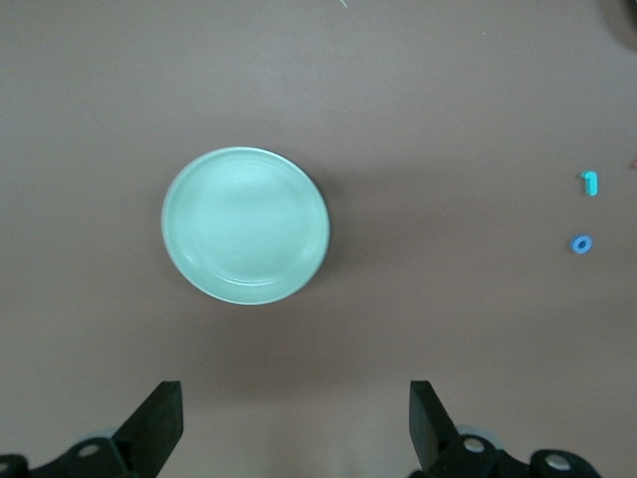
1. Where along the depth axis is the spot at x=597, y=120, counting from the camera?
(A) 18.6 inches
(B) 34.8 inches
A
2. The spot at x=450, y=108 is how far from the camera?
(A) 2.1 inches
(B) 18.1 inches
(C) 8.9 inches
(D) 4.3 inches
B
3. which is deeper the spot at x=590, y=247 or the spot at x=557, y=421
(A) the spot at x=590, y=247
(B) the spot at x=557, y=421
B
